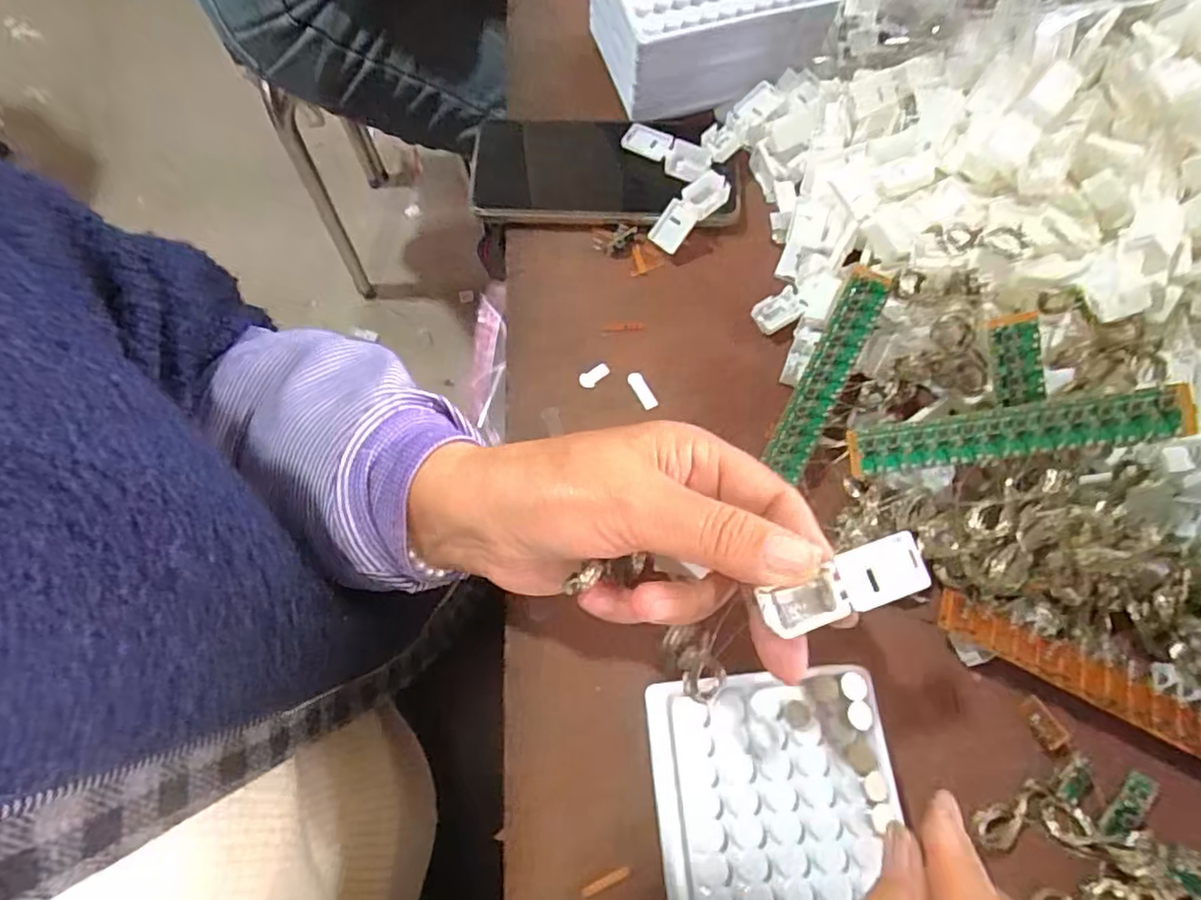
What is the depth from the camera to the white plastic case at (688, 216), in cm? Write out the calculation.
Edge pixels: (654, 245), (724, 176)
Real size parallel to the image plane ≈ 6.0 cm
Size in the image = √((724 - 654)² + (245 - 176)²) = 98 px
Focal length ≈ 630 px
Depth = focal length · real size / size in the image = 630 · 6.0 / 98 = 38.6 cm
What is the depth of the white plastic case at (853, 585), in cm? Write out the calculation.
Edge pixels: (760, 616), (922, 558)
Real size parallel to the image plane ≈ 5.8 cm
Size in the image = √((922 - 760)² + (616 - 558)²) = 172 px
Depth = focal length · real size / size in the image = 630 · 5.8 / 172 = 21.2 cm
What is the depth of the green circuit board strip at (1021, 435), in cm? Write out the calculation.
Edge pixels: (850, 448), (1194, 411)
Real size parallel to the image plane ≈ 15.0 cm
Size in the image = √((1194 - 850)² + (448 - 411)²) = 346 px
Depth = focal length · real size / size in the image = 630 · 15.0 / 346 = 27.3 cm
